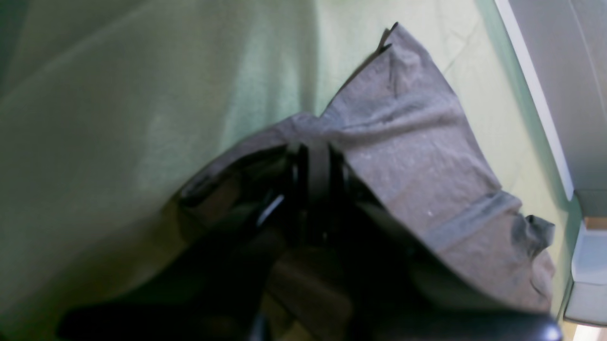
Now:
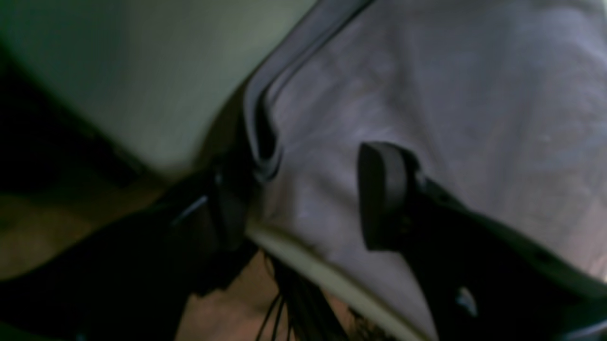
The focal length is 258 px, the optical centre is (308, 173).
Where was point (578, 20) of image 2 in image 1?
[390, 162]
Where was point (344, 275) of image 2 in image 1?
out of view
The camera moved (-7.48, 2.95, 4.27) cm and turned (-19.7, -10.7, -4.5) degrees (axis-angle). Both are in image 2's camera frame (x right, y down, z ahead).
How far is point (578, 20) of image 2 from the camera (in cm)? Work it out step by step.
Match in image 1: (390, 162)
Lens distortion: too large to triangulate
Estimated depth ≈ 20.4 cm
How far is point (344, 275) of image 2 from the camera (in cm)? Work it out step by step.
Match in image 1: out of view, so can't triangulate
Estimated depth ≈ 16.3 cm
